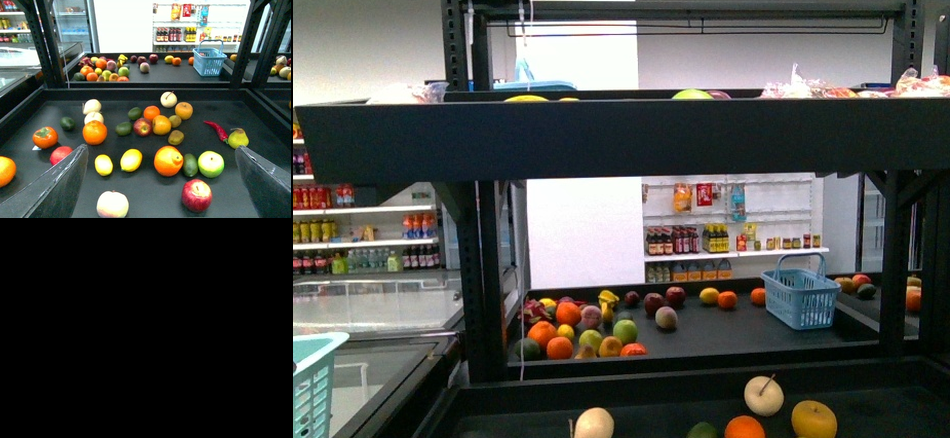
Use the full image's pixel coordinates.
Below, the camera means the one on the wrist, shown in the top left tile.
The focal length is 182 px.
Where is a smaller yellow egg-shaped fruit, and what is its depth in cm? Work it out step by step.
Pixel: (104, 165)
Edges: (104, 154), (104, 176)
Size in the image = 176 - 154 = 22 px
Physical size ≈ 7.1 cm
Depth = focal length × physical size / size in the image = 182 × 7.1 / 22 = 58.7 cm
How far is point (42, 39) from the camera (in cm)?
91.6
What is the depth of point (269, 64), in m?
0.967
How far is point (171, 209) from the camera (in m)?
0.499
